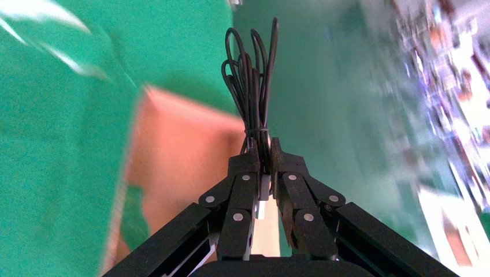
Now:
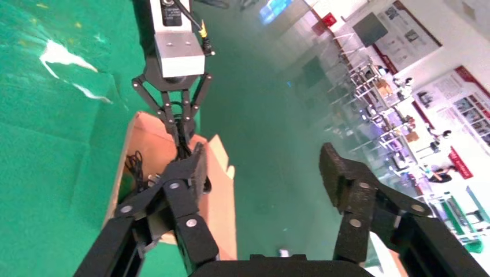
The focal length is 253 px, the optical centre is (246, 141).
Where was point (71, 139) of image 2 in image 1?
[49, 140]
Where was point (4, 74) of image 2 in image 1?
out of view
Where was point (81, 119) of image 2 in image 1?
[65, 106]
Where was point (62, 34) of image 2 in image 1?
out of view
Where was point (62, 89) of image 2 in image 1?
[33, 61]
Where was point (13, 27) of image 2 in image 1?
out of view
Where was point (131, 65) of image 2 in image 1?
[137, 17]
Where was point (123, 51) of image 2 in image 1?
out of view
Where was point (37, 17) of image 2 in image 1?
out of view
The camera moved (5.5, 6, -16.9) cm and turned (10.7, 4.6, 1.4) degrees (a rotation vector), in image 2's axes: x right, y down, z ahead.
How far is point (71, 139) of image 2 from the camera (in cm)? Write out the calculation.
Match in image 1: (49, 140)
Lens distortion: small
Corrected for the turn = (49, 140) rotated by (-10.7, -4.6, -1.4) degrees = (10, 195)
Shift in x = 10 - 71 = -61 px
Pixels from centre = 10 - 246 = -236 px
Depth = (focal length · move right - pixels from centre · move ahead) / shift = (253 · 5.5 - (-236) · (-16.9)) / (-61) = (1391.5 - 3988.4) / (-61) = -2596.9 / (-61) = 42.6 cm
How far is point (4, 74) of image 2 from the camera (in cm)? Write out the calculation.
Match in image 1: out of view, so can't triangulate
Estimated depth ≈ 40.2 cm
